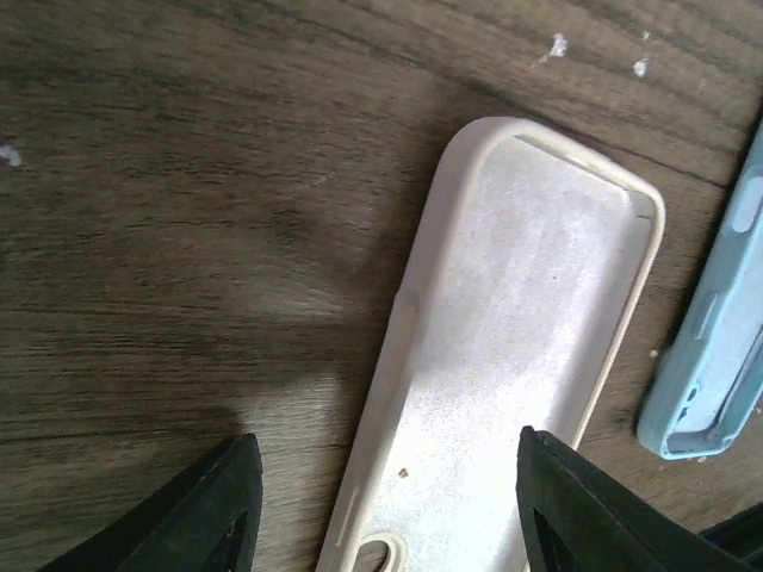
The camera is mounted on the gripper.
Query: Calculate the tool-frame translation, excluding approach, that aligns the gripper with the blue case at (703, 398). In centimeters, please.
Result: right by 14 cm and down by 6 cm
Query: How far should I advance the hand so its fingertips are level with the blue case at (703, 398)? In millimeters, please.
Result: ~90 mm
